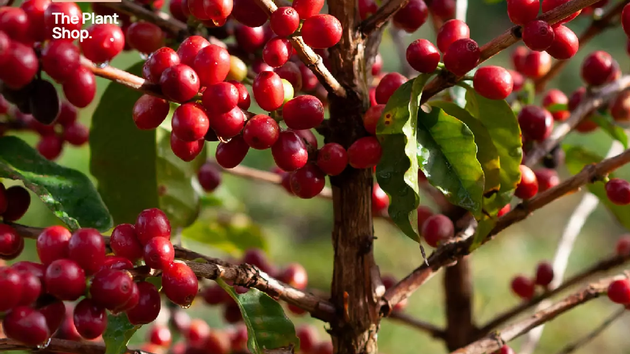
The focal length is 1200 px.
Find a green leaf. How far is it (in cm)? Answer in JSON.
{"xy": [401, 154], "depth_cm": 46.8}
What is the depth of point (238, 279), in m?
0.470
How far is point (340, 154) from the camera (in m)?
0.481
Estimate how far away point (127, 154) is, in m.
0.559
